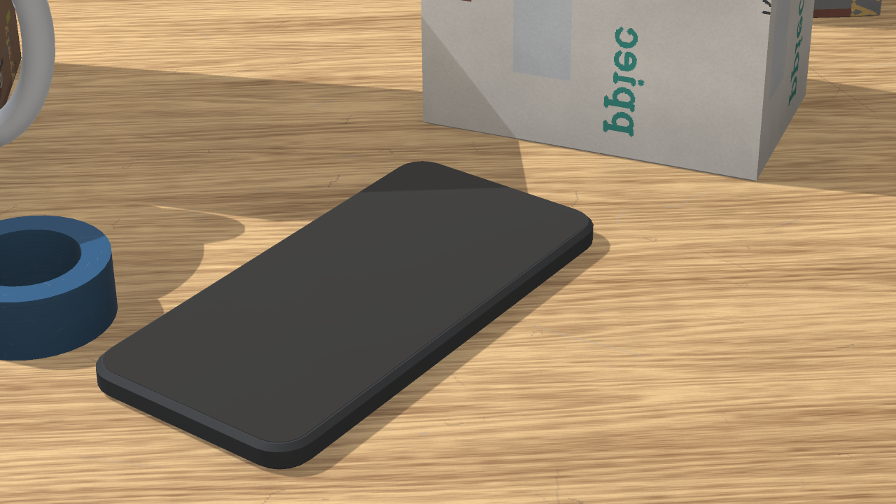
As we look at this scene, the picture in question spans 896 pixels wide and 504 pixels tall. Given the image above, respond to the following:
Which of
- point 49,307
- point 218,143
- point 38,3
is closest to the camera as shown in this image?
point 49,307

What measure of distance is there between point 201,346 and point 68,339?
0.040m

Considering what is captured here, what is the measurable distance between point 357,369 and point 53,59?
15.0cm

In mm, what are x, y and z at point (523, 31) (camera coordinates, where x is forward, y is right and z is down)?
(625, 25, -72)

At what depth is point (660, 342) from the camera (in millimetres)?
538

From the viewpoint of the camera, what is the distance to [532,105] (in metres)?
0.637

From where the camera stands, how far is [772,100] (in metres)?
0.618

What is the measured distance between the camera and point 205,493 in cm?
48.0

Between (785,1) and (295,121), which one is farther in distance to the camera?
(295,121)

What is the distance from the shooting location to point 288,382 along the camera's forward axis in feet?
1.665

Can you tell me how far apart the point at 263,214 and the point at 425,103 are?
81mm

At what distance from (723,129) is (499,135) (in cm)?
7.9

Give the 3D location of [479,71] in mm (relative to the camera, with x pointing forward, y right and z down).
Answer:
(639, 11, -60)

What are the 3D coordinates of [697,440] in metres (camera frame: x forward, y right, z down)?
(0.497, 0.065, 0.049)

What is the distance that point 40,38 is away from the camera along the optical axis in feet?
1.896

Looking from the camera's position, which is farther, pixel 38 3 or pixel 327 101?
pixel 327 101

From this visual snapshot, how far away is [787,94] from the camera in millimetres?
641

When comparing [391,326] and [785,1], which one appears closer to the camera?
[391,326]

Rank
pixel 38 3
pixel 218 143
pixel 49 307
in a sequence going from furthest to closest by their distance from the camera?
pixel 218 143 → pixel 38 3 → pixel 49 307

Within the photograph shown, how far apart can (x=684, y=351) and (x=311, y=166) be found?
15.7cm

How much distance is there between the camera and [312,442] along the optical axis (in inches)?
19.18

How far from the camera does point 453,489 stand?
1.576 feet

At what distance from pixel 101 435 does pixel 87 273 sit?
5.5 centimetres
